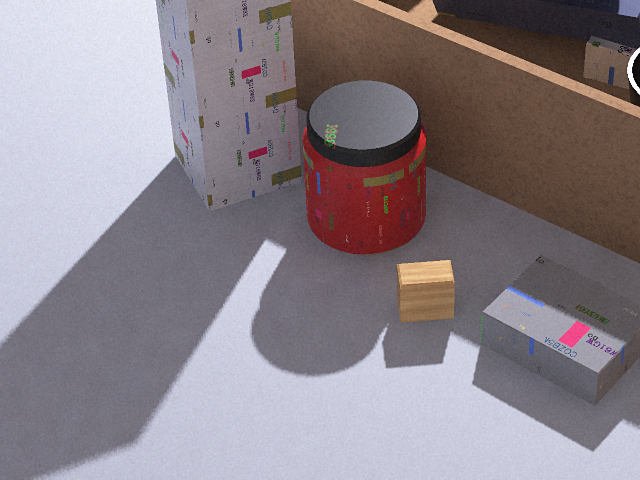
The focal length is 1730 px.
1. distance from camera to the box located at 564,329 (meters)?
Depth: 1.079 m.
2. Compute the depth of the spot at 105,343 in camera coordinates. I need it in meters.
Depth: 1.127 m.
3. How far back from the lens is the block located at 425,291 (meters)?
That's 1.111 m.
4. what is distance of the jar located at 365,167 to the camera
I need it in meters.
I'd estimate 1.123 m.
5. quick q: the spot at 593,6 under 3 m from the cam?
Yes.
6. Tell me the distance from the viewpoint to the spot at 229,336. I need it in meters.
The depth is 1.128 m.
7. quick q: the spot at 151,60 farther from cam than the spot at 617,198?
Yes.
